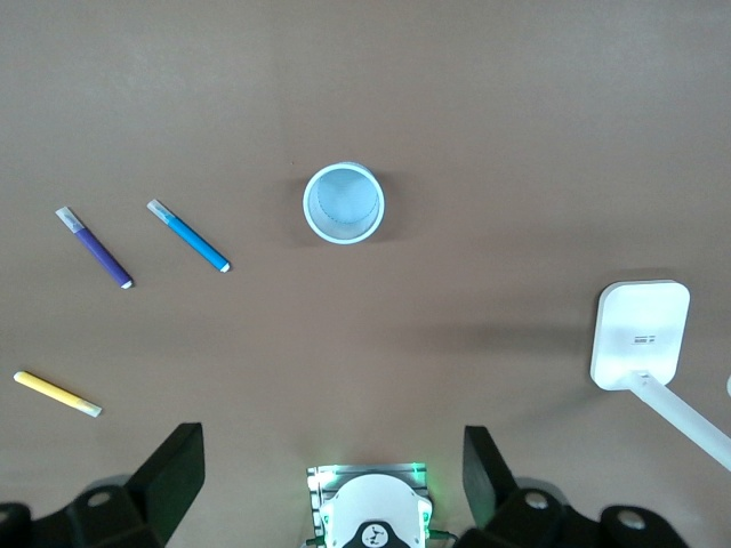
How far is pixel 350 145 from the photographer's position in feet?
1.85

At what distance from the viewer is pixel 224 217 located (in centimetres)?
59.7

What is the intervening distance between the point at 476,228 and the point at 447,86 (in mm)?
186

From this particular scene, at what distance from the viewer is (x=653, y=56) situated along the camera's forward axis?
52.9 centimetres

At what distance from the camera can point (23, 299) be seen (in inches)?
25.11

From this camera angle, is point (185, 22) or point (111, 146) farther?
point (111, 146)

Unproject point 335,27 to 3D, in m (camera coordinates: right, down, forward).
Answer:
(-0.039, -0.295, 0.522)

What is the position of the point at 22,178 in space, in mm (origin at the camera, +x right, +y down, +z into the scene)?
(-460, -129, 582)

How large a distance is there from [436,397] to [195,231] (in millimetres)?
432

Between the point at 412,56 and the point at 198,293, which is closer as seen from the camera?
the point at 412,56

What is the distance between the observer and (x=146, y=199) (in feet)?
1.94

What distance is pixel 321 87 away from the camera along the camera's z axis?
1.784 feet

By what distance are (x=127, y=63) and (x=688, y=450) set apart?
1.00 m

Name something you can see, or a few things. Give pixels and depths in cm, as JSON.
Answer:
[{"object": "white stand", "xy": [640, 331], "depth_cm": 62.3}, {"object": "pale blue cup", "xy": [342, 202], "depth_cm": 57.8}, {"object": "blue marker", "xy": [189, 234], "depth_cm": 59.9}]

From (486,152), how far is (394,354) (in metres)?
0.31

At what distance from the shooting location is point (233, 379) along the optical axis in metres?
0.68

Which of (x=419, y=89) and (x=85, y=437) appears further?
(x=85, y=437)

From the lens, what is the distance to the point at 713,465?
0.72 meters
